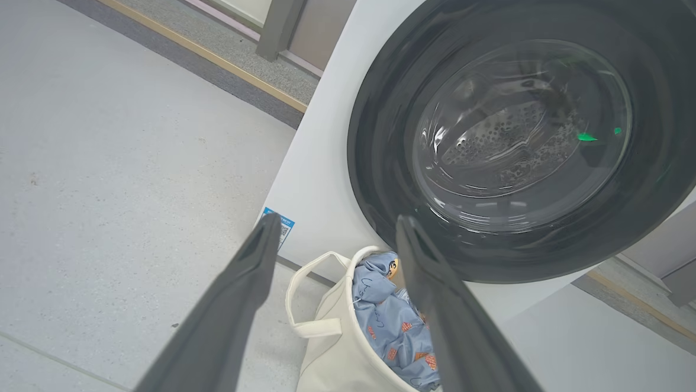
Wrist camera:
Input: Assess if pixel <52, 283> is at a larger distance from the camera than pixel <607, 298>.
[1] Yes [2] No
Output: [2]
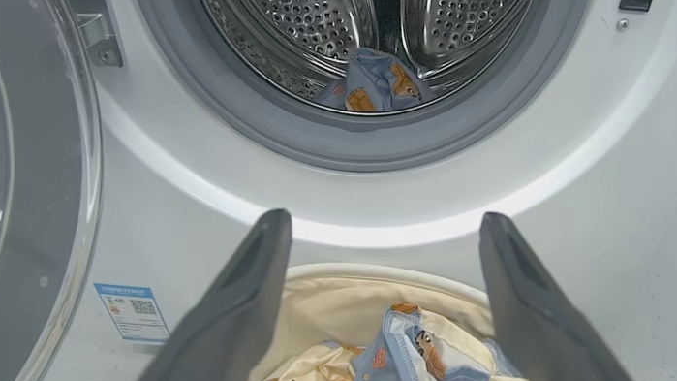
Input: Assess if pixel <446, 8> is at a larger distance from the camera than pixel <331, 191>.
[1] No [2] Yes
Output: [2]
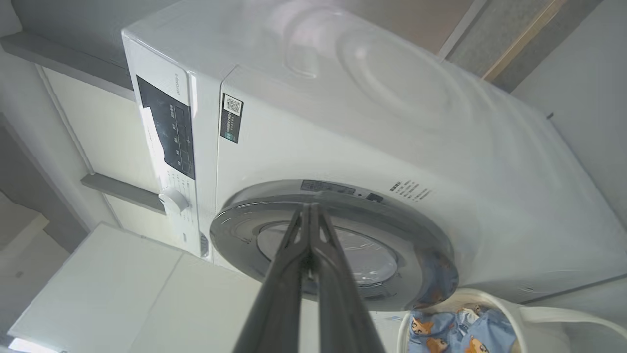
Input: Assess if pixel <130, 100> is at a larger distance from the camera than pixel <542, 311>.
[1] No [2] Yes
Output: [2]
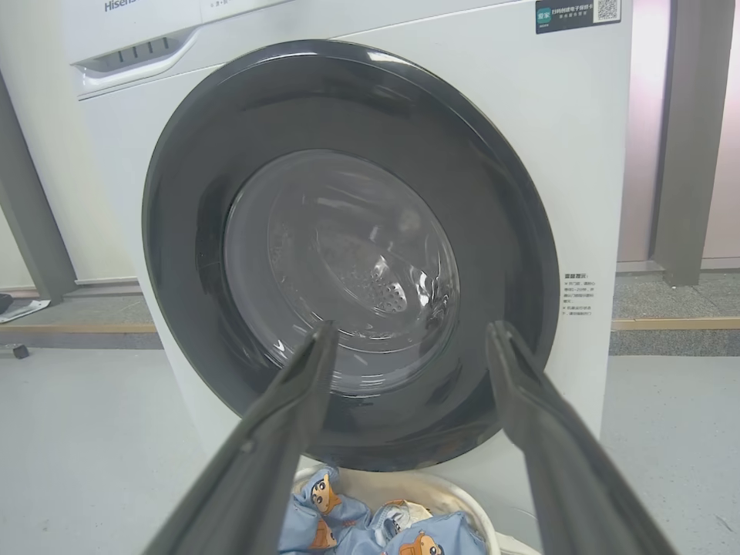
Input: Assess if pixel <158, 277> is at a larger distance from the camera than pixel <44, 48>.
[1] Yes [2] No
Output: [2]
